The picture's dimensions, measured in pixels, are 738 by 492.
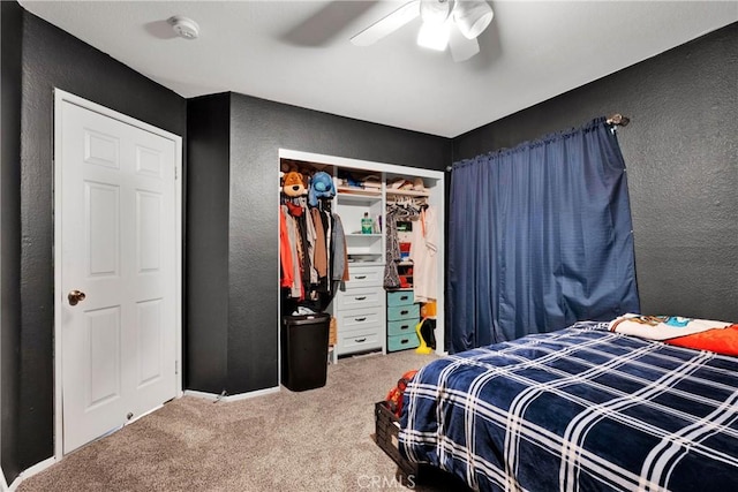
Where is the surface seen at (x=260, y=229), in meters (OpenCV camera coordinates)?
(-0.88, -0.13, 2.85)

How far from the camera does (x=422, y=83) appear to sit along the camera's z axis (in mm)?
2604

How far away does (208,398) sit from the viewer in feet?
8.98

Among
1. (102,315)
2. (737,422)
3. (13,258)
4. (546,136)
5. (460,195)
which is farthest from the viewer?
(460,195)

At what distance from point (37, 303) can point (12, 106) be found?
1.00 m

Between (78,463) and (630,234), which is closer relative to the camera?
(78,463)

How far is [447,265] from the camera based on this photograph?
386 cm

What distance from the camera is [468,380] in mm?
1451

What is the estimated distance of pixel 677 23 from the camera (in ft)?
6.30

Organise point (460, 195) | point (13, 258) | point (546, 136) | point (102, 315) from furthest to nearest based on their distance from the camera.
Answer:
1. point (460, 195)
2. point (546, 136)
3. point (102, 315)
4. point (13, 258)

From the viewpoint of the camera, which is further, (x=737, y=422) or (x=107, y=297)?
(x=107, y=297)

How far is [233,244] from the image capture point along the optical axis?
8.95ft

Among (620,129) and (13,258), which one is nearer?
(13,258)

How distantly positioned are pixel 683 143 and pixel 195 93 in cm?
338

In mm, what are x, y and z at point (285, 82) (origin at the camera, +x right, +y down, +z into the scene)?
(-610, -1194, 2580)

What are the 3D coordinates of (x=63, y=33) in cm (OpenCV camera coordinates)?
(-172, -119, 199)

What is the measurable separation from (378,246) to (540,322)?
1785 millimetres

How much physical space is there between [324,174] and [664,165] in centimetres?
254

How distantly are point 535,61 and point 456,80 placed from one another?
0.52 meters

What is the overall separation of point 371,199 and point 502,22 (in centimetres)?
231

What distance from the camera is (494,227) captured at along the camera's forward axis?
331 cm

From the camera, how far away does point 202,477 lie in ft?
5.90

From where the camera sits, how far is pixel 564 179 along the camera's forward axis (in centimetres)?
272
